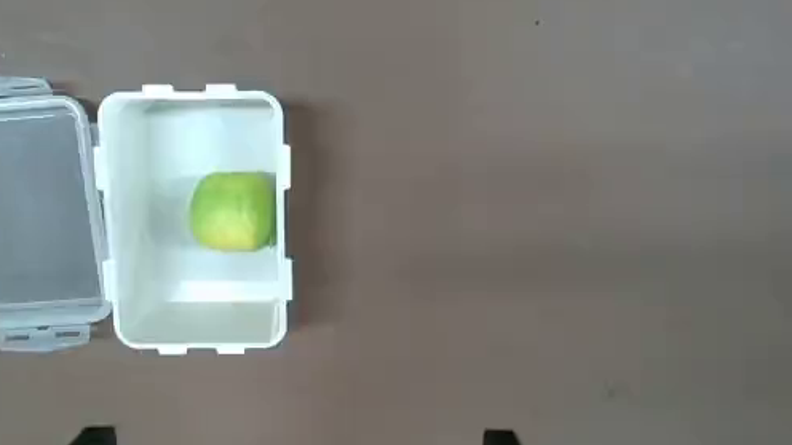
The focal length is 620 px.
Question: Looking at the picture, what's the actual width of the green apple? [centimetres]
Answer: 7.4 centimetres, roughly.

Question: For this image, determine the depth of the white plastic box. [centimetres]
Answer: Maybe 58.2 centimetres.

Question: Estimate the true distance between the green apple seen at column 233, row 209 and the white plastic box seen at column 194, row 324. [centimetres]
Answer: About 12.5 centimetres apart.

